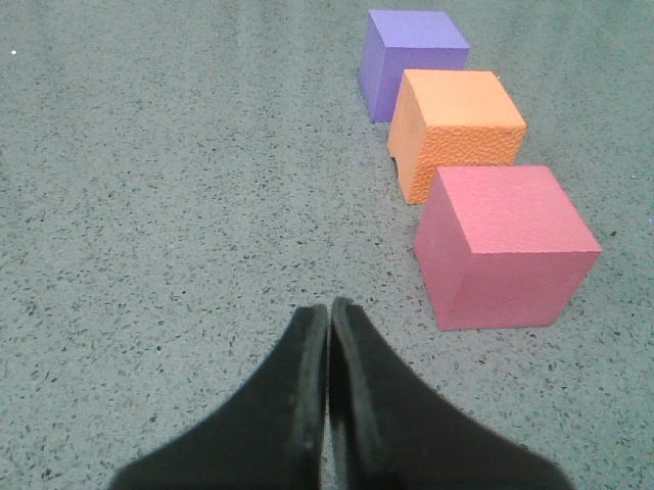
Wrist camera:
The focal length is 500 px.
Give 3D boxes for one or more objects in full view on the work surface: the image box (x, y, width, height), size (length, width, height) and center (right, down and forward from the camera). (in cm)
1. pink cube: [416, 166, 185, 164]; [5.9, 5.8, 5.8]; [8.2, 0.3, 25.1] cm

